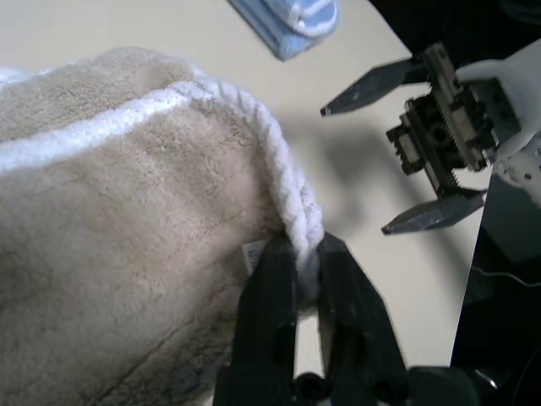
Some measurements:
Question: Would you say the surface at <250, 342> lies more than 2 inches from where the camera is? Return a boolean.
Answer: true

Question: The surface at <147, 72> is how far from the surface at <16, 154>? Round it.
Answer: 3 inches

Question: Where along the depth axis is the surface at <66, 310>, counting from the camera? Round it.
Answer: 6 inches

